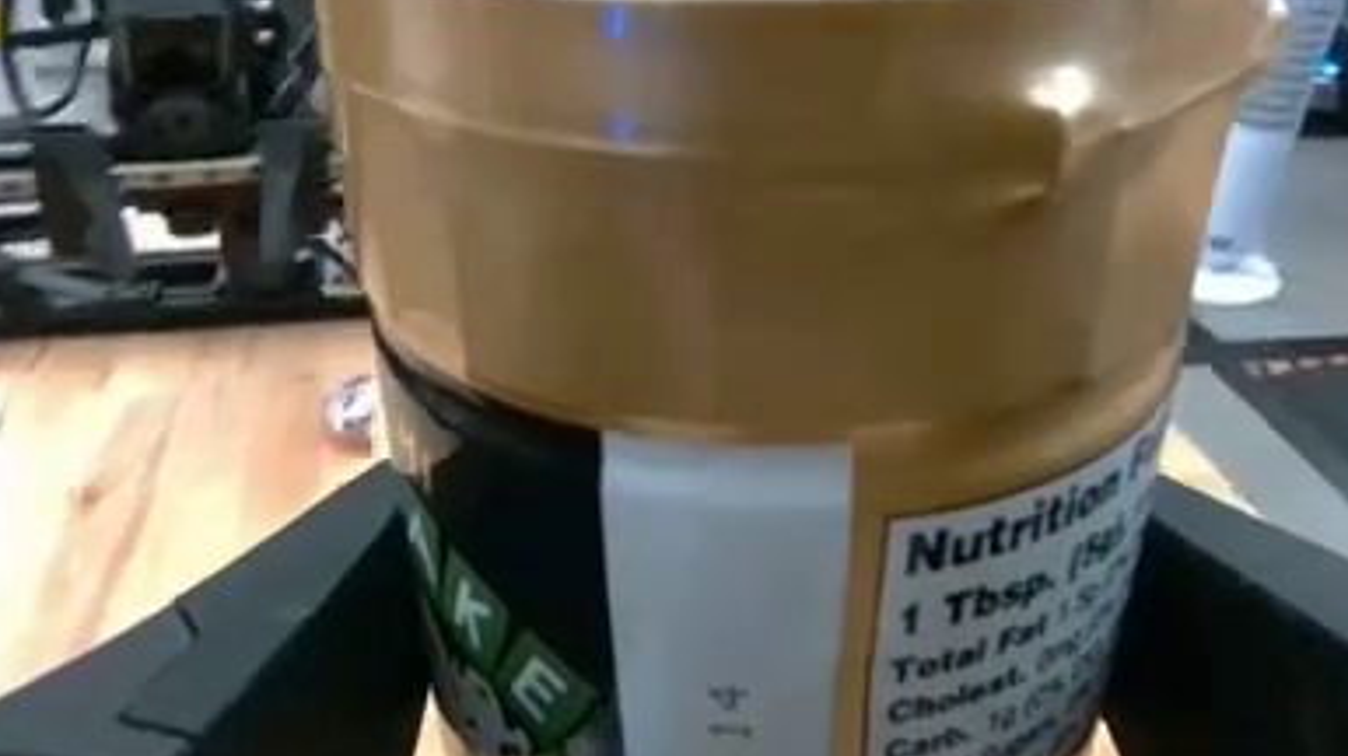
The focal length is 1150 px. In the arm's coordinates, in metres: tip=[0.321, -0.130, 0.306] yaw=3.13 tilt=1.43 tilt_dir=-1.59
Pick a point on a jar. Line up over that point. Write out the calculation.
Jar: at (779, 369)
Where the gripper would land: below the image
Offset right in the image: about -0.006 m
Offset up in the image: about -0.035 m (as if seen from straight overhead; perspective puts the point's pixel above the landing spot)
Image right, in the arm's axes = (cos(yaw), sin(yaw)) = (cos(3.13), sin(3.13)) = (-1.000, 0.012)
Image up, in the arm's axes = (-sin(yaw), cos(yaw)) = (-0.012, -1.000)
Move = offset right * image right + offset up * image up = -0.006 * (-1.000, 0.012) + (-0.035) * (-0.012, -1.000) = (0.006, 0.035) m
Goal = tip + move = (0.321, -0.130) + (0.006, 0.035) = (0.327, -0.095) m
Distance to move = sqrt(0.006^2 + 0.035^2) = 0.036 m
Lined up before the move (within 0.02 m)? 0.036 >= 0.02, so no
